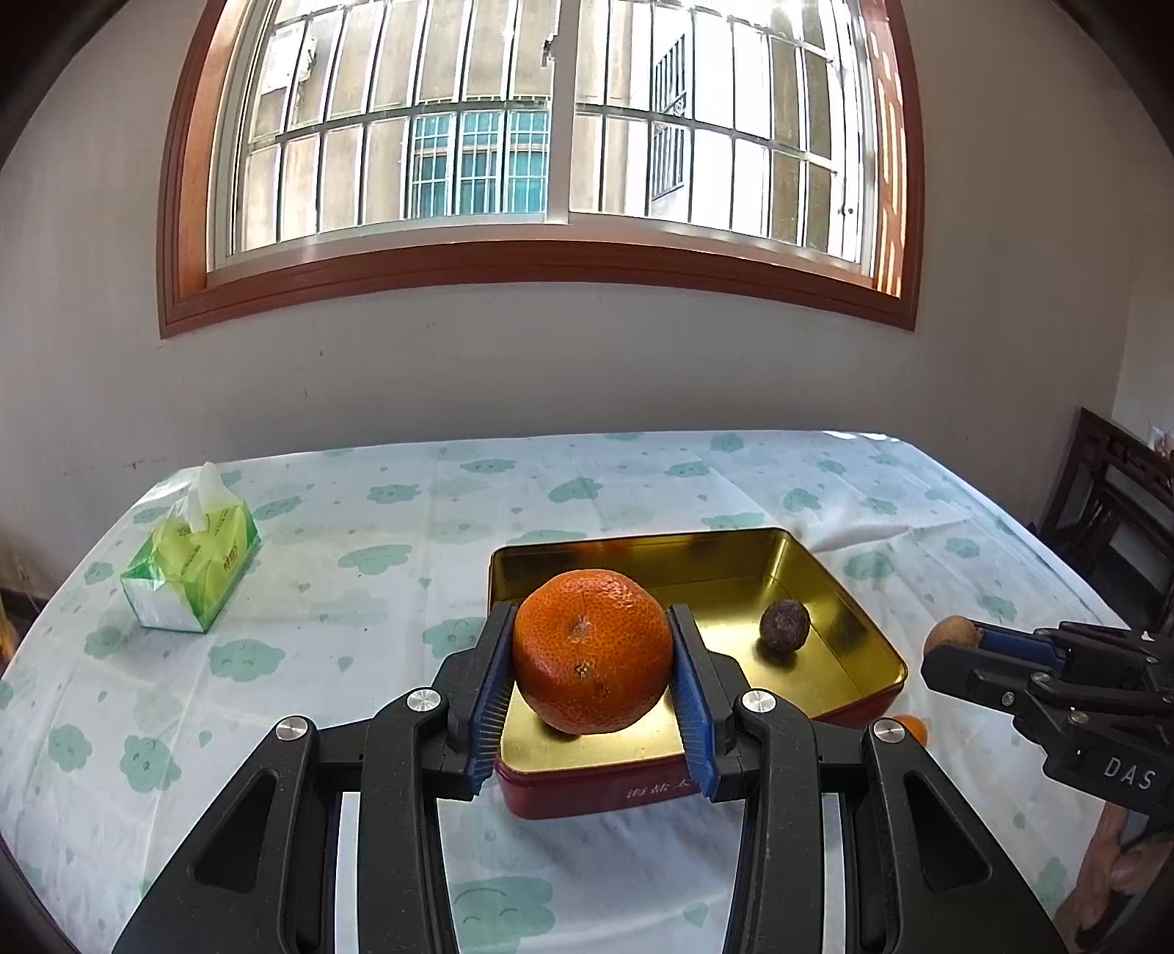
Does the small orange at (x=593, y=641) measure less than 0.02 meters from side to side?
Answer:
Nope
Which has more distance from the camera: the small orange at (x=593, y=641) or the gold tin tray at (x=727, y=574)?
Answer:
gold tin tray
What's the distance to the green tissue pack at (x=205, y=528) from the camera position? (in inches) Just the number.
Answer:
11.1
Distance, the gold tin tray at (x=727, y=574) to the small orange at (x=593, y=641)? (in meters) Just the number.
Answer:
0.291
